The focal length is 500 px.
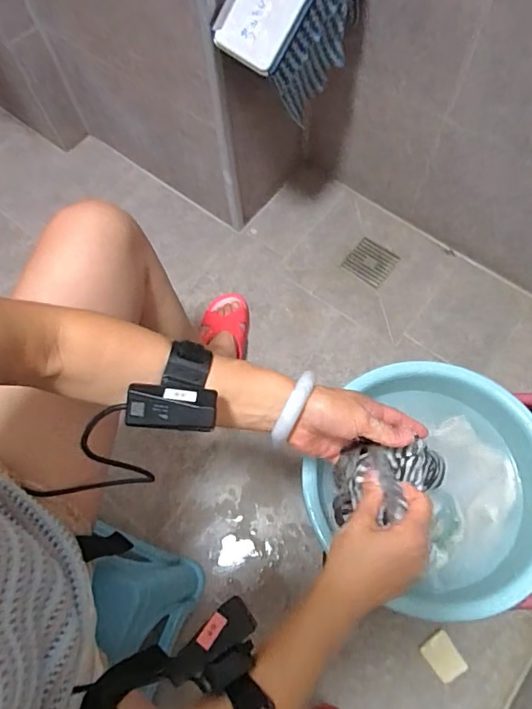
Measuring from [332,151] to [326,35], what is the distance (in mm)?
334

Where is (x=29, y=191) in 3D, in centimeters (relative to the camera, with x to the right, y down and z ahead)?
(-54.4, -37.4, 114.4)

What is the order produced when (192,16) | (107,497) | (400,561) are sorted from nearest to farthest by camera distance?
(400,561) → (192,16) → (107,497)

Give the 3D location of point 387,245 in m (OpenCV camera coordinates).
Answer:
(0.267, -0.240, 1.098)

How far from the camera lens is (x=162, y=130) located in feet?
3.20

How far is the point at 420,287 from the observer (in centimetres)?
105.6

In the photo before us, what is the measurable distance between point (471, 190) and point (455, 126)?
0.12 metres

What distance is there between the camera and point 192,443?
94.0cm

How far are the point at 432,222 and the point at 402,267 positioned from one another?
4.31 inches

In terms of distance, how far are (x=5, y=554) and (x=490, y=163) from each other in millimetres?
903

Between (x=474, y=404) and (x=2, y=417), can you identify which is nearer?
(x=2, y=417)

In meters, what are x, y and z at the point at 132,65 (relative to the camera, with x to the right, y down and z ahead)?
(-0.235, -0.509, 0.876)

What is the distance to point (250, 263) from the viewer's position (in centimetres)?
107.9

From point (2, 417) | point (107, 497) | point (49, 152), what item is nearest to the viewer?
point (2, 417)

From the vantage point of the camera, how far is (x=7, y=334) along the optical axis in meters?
0.35

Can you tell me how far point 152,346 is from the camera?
415 millimetres

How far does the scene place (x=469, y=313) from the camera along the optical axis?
3.460 ft

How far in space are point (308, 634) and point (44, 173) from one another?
1.15 m

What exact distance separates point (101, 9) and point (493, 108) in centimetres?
64.8

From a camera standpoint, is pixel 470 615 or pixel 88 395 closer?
pixel 88 395

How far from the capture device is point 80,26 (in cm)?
86.8

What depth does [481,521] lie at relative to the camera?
592mm
